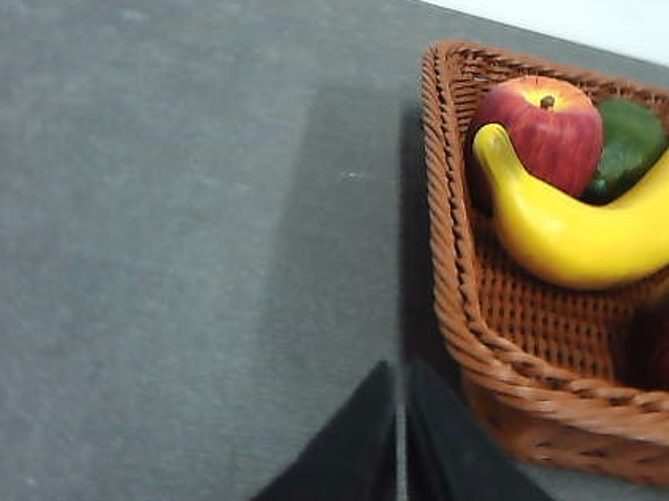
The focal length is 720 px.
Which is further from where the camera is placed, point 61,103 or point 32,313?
point 61,103

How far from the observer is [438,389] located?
4.32 inches

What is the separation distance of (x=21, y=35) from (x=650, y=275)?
0.384 m

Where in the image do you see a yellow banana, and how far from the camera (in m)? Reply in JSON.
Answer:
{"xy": [614, 225], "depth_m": 0.316}

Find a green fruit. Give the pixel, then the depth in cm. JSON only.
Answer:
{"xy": [628, 140], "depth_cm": 38.1}

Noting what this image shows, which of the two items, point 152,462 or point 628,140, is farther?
point 628,140

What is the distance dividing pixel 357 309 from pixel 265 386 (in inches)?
2.34

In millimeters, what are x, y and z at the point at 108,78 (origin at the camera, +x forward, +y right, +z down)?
(425, -129, -99)

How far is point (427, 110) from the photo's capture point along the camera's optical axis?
13.71 inches

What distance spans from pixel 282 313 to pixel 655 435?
152 mm

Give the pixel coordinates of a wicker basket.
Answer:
(549, 425)

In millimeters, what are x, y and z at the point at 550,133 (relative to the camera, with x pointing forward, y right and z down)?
(334, 103, -56)

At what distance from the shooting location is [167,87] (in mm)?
432

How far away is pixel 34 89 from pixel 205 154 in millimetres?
99

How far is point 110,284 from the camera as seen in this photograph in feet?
0.970

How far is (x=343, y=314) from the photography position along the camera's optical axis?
1.017 ft

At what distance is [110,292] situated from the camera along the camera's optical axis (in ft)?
0.960

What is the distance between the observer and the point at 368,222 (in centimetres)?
36.7

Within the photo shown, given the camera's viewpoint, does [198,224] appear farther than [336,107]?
No

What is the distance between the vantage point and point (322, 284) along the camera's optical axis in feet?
1.056

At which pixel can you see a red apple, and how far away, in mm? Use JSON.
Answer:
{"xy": [542, 130], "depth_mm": 334}
